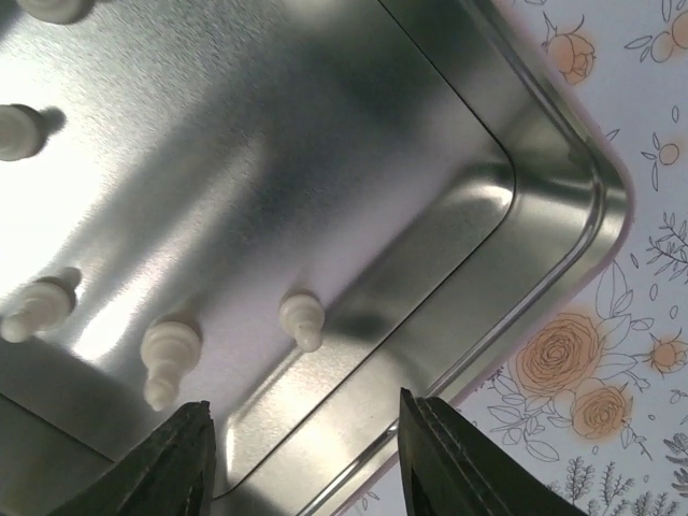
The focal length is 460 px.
Depth of pixel (x=492, y=154) from the viewer (cm)? Number only.

16.5

Depth of pixel (x=611, y=166) from the viewer (cm)? Number only.

11.8

Depth of pixel (x=342, y=165) from the viewer (cm)? Number only.

15.5

Depth of pixel (x=668, y=185) from the viewer (cm)? Number only.

18.9

Depth of pixel (x=8, y=304) from the viewer (cm)? Number only.

14.2

Depth of pixel (x=502, y=283) from the viewer (cm)? Number only.

15.7

Can you measure pixel (x=611, y=166) to pixel (x=342, y=165) (cm)? Number only.

7.6

How far is pixel (x=469, y=413) from me, looking through this camera (cm)? Number only.

20.1

